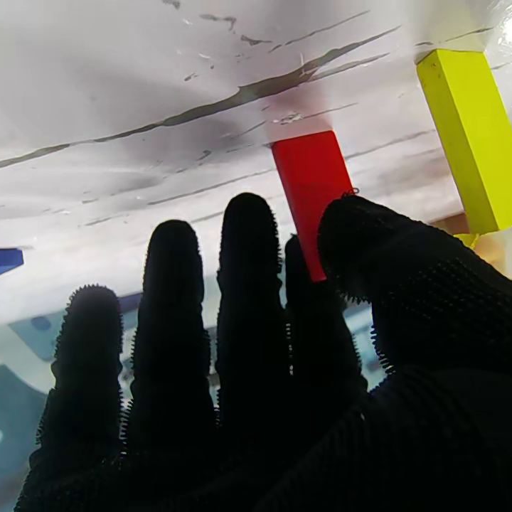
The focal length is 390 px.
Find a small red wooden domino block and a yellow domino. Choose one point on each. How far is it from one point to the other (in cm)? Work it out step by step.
Small red wooden domino block: pixel (308, 155), depth: about 10.7 cm
Yellow domino: pixel (501, 205), depth: about 9.0 cm
Gap in the image plane: about 4.6 cm
Depth gap = 10.7 - 9.0 = 1.7 cm
Total distance = sqrt(gap in the image plane^2 + depth gap^2) = sqrt(4.6^2 + 1.7^2) = 4.9 cm
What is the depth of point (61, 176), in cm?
10.1
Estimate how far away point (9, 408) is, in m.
0.553
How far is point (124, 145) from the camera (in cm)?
9.4
